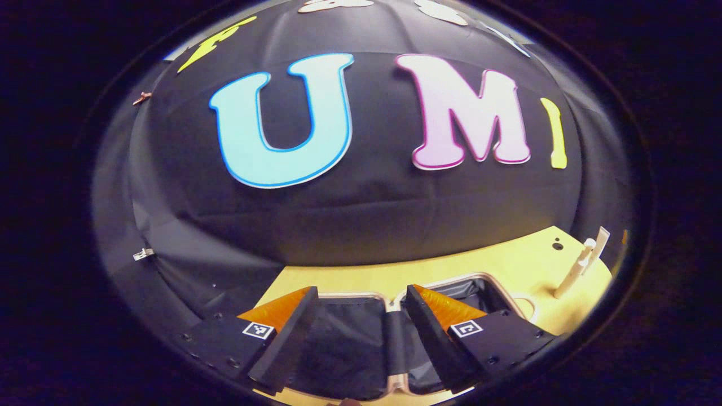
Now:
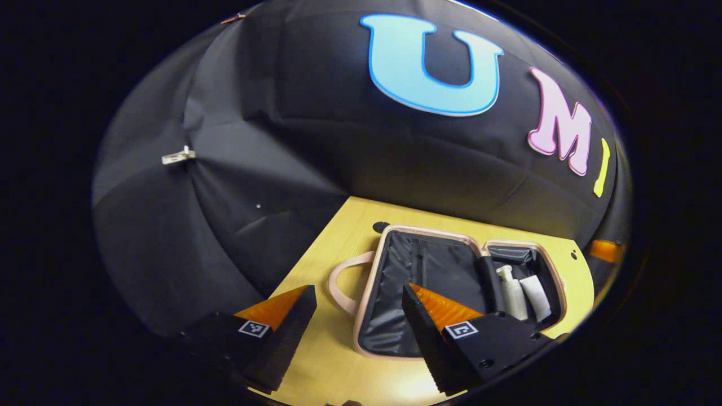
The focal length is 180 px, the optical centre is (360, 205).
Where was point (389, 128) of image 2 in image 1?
[267, 210]
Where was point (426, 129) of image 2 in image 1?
[294, 202]
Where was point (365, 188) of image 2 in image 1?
[285, 260]
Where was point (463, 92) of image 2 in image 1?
[309, 148]
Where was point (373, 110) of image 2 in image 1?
[247, 198]
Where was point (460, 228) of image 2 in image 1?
[391, 275]
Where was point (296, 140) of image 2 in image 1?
[216, 231]
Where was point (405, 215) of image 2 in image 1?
[332, 275]
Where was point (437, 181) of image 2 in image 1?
[337, 242]
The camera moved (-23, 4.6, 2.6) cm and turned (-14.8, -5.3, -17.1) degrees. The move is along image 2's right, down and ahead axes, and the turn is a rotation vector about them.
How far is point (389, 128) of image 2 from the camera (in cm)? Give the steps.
Match in image 1: (267, 210)
Lens distortion: too large to triangulate
Depth ≈ 36.6 cm
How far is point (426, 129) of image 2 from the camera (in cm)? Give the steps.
Match in image 1: (294, 202)
Lens distortion: too large to triangulate
Depth ≈ 34.4 cm
